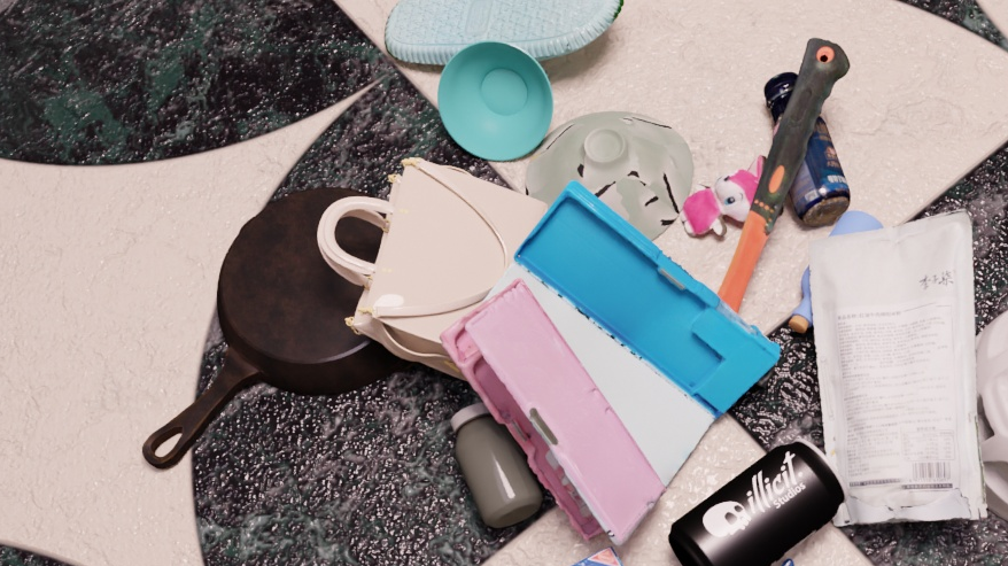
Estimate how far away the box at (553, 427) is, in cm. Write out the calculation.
Edges: (478, 306), (634, 529)
Actual span: about 23.2 cm
Span in the image = sqrt((634 - 478)^2 + (529 - 306)^2) = 272 px
Focal length: about 1050 px
Depth = focal length * actual span / span in the image = 1050 * 23.2 / 272 = 89.6 cm
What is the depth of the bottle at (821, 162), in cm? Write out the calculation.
Edges: (792, 71), (820, 227)
Actual span: about 15.9 cm
Span in the image = sqrt((820 - 792)^2 + (227 - 71)^2) = 158 px
Depth = focal length * actual span / span in the image = 1050 * 15.9 / 158 = 105.7 cm
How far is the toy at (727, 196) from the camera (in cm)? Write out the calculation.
Edges: (681, 216), (763, 169)
Actual span: about 9.4 cm
Span in the image = sqrt((763 - 681)^2 + (216 - 169)^2) = 95 px
Depth = focal length * actual span / span in the image = 1050 * 9.4 / 95 = 103.9 cm
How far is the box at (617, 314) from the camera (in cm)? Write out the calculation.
Edges: (525, 239), (721, 415)
Actual span: about 24.1 cm
Span in the image = sqrt((721 - 525)^2 + (415 - 239)^2) = 263 px
Depth = focal length * actual span / span in the image = 1050 * 24.1 / 263 = 96.2 cm
